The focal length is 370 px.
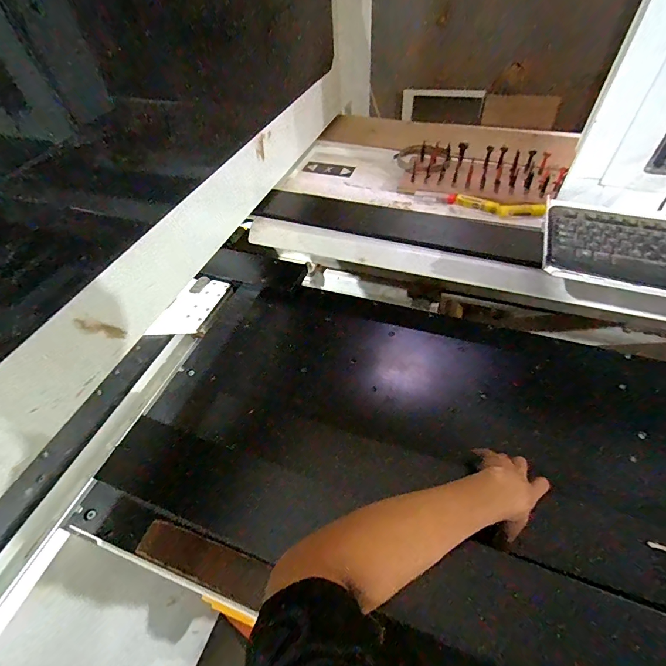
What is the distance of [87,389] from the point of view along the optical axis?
519 mm

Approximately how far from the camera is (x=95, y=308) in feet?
1.673

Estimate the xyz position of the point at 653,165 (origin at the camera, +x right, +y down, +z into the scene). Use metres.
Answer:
(0.545, -0.284, 0.627)

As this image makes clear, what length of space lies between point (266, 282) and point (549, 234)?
22.34 inches

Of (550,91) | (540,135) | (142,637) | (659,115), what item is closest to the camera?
(659,115)

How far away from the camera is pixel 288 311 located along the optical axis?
80.4cm

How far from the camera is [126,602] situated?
719 mm

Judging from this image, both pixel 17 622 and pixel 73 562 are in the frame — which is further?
pixel 73 562

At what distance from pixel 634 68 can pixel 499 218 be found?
0.320m

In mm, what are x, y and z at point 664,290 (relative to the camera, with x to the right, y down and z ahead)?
(472, -61, 526)

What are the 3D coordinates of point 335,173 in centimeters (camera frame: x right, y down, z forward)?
(0.7, -43.0, 99.4)

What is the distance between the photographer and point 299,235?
0.781 metres

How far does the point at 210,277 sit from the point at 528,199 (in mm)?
760

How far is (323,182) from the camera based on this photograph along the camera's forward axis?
0.959 meters

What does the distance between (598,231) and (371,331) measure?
0.418 m

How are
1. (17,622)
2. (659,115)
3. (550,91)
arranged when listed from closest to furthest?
(17,622) < (659,115) < (550,91)

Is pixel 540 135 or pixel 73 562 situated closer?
pixel 73 562

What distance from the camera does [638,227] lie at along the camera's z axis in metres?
0.586

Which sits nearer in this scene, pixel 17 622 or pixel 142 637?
pixel 17 622

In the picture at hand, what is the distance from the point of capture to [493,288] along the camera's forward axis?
69.9cm

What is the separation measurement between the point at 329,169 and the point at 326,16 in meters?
0.391

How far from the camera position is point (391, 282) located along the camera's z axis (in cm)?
120.1

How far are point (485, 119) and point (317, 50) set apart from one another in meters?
1.834
